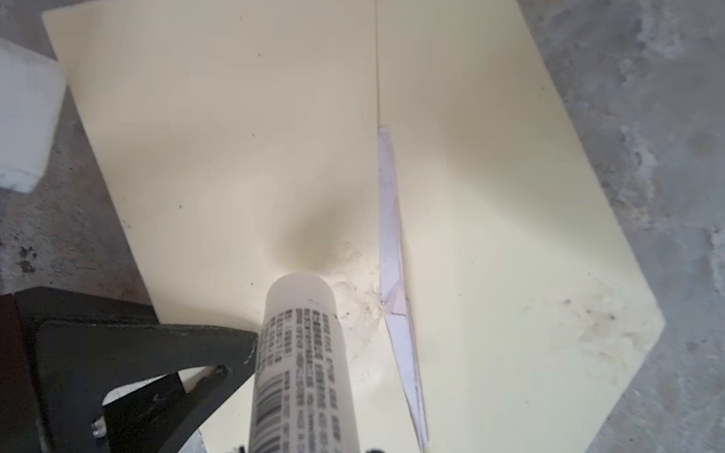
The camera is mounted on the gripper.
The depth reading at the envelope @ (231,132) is 5.5 in.
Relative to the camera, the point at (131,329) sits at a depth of 4.9 in.
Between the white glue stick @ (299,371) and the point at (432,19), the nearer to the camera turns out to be the white glue stick @ (299,371).
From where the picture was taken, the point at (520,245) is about 6.3 in away.
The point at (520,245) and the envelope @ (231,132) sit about 4.1 in from each other.
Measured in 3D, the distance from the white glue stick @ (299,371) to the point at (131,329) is 2.4 in.
